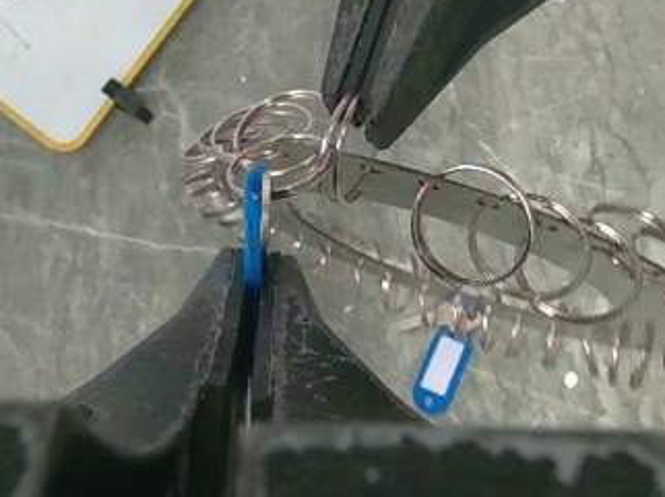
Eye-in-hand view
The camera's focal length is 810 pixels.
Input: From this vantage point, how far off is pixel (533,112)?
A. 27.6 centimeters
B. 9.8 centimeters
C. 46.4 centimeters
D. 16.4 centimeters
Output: C.
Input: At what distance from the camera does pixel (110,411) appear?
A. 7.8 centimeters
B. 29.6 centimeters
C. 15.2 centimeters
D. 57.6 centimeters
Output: A.
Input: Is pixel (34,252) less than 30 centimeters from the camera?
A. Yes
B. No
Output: B.
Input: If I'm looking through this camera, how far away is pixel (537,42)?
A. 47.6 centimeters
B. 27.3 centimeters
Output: A.
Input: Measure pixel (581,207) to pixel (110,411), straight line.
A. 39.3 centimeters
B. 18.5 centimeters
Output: A.
